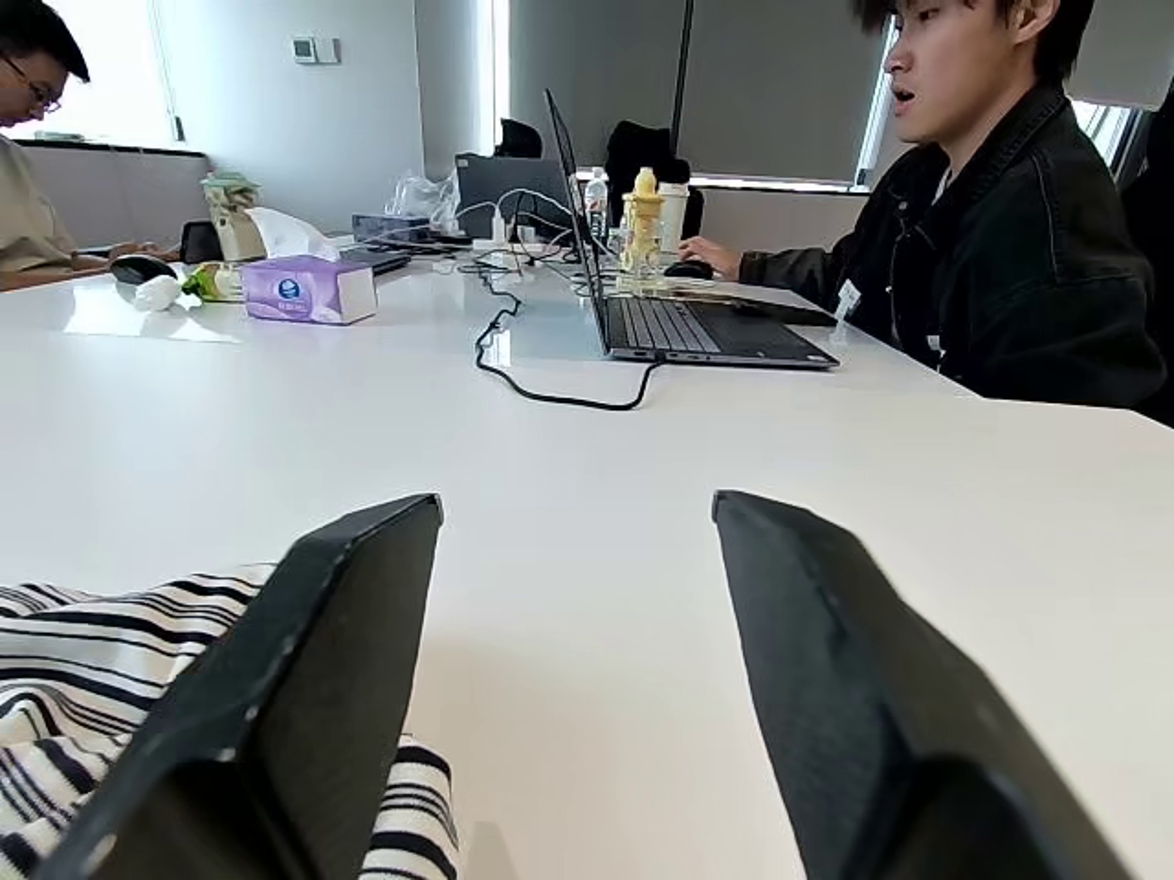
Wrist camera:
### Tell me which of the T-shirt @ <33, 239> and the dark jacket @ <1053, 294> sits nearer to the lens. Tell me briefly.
Looks like the dark jacket.

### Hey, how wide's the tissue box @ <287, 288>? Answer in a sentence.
It's about 75 millimeters across.

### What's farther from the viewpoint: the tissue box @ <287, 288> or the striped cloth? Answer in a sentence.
The tissue box is farther.

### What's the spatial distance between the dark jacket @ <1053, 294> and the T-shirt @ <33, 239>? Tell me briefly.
~1772 millimeters

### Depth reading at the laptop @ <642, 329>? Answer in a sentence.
I'd say 721 millimeters.

